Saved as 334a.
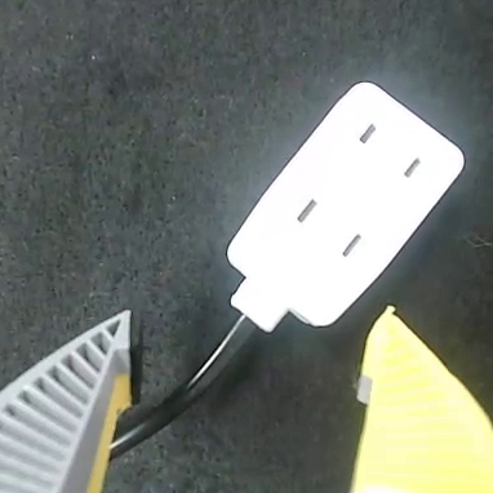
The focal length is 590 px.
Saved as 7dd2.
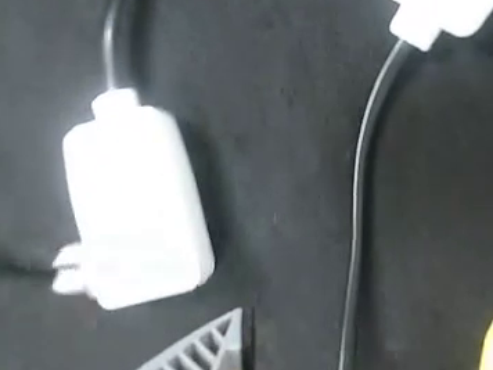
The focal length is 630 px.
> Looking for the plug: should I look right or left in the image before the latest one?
right
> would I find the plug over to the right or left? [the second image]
left
